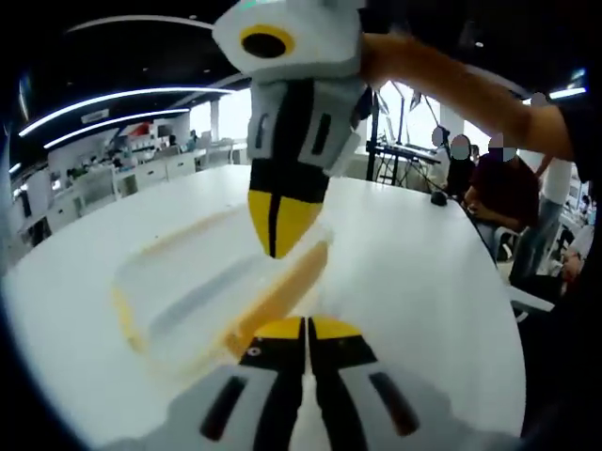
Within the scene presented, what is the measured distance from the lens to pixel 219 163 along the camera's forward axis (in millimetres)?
2411

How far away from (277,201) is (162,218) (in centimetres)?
42.8

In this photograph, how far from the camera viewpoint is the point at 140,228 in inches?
13.49

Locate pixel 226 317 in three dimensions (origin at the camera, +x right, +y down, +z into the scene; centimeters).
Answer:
(-8.2, 9.6, 17.9)

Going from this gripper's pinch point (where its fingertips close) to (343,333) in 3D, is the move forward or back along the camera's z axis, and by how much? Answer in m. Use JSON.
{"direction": "back", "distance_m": 0.042}

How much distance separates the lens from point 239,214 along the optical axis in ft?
1.381

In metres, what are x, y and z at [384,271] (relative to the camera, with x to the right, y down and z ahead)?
(0.110, 0.064, 0.255)

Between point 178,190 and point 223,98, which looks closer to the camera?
point 178,190

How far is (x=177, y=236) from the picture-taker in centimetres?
32.4

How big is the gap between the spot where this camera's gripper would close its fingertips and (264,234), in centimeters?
5.1

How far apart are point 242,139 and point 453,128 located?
211.37 inches

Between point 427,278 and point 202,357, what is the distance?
28.7 centimetres

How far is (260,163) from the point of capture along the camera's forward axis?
12.7 centimetres

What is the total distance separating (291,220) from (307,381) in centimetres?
12.6

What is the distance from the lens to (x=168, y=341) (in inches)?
5.35

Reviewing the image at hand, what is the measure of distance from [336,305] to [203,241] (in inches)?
9.58

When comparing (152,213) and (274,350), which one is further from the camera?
(152,213)

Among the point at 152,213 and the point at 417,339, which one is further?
the point at 152,213

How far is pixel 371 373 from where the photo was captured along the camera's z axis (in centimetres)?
5.1

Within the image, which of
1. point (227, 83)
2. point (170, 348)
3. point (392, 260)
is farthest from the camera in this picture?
point (227, 83)

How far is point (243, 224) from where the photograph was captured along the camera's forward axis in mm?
377

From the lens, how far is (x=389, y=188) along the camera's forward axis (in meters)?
0.672

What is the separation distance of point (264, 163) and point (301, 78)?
0.205 feet

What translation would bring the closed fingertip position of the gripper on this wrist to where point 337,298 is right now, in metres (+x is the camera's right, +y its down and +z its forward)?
(0.039, 0.032, 0.087)

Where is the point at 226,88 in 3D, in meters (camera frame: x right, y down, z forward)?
(-2.232, -3.862, 4.339)

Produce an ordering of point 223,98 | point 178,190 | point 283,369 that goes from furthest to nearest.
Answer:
point 223,98 → point 178,190 → point 283,369

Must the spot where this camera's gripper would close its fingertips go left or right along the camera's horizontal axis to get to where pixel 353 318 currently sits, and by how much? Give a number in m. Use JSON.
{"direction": "right", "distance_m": 0.052}
